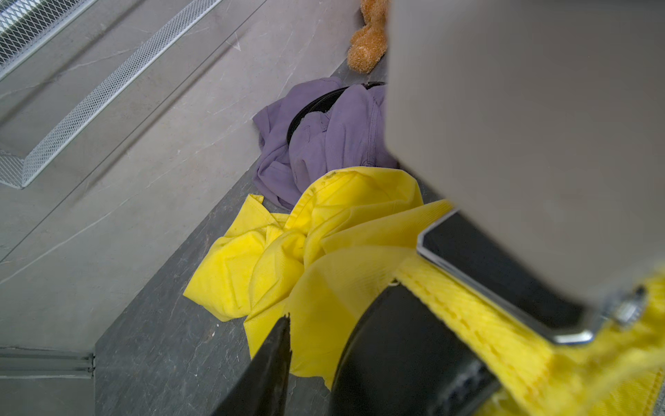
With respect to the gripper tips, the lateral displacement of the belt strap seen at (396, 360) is 1.5 centimeters right.
